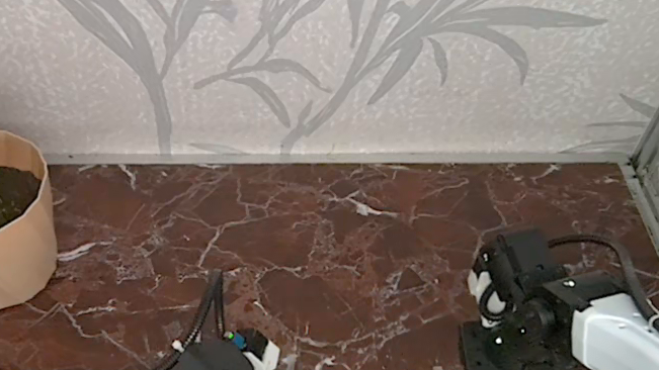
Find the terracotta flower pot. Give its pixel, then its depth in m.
(7, 256), 0.918 m
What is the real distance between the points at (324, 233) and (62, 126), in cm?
46.5
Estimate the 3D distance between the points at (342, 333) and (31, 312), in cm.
43.7
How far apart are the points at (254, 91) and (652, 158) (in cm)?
67.0
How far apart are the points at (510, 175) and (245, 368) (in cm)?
71.9
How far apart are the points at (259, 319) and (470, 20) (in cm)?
52.6
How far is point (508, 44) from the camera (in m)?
1.111
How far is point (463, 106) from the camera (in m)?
1.199
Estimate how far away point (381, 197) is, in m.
1.188
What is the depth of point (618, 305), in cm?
62.6
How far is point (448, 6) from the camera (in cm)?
106.0
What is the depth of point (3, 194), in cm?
102.6
